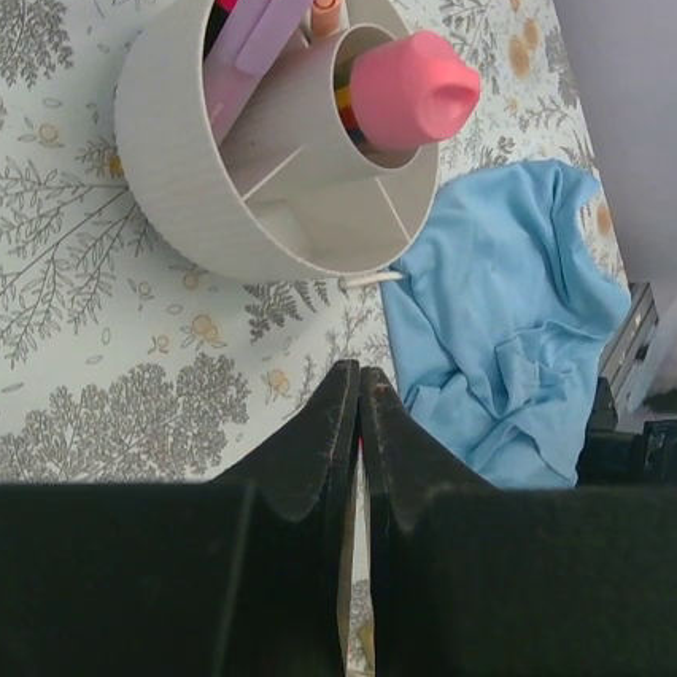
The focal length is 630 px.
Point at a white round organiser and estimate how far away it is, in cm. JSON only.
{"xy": [251, 232], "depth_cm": 24.9}
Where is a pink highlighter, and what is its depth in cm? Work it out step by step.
Location: (413, 88)
Opposite edges: (354, 114), (474, 70)
Apparent span = √((474 − 354)² + (114 − 70)²) = 128 px
True span ≈ 4.8 cm
Distance from the camera = focal length × true span / apparent span = 630 × 4.8 / 128 = 23.6 cm
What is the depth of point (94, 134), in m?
0.293
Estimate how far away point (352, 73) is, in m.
0.244
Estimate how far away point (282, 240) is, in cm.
35.0
